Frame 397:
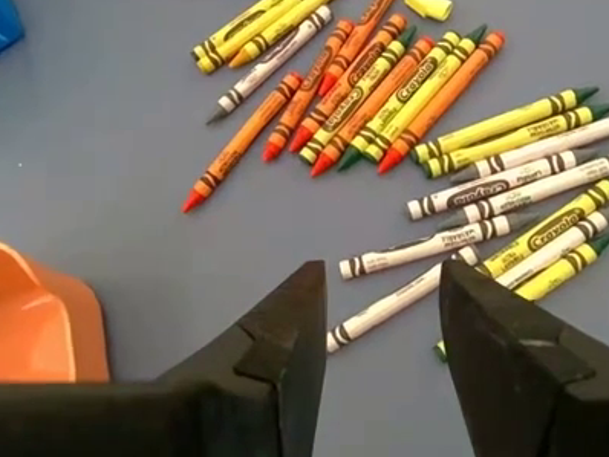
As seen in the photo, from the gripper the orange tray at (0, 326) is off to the left.
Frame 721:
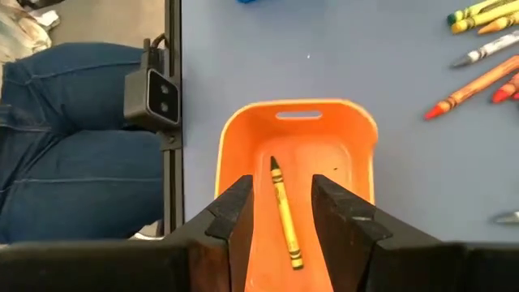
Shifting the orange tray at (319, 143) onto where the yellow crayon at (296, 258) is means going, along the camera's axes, 22 millimeters left, 89 millimeters down and 20 millimeters back.
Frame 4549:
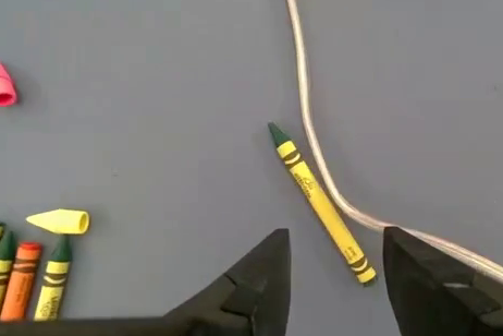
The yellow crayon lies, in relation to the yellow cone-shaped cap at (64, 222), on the right side of it in the image.
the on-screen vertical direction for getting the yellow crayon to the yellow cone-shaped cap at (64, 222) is down
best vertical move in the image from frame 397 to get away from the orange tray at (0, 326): up
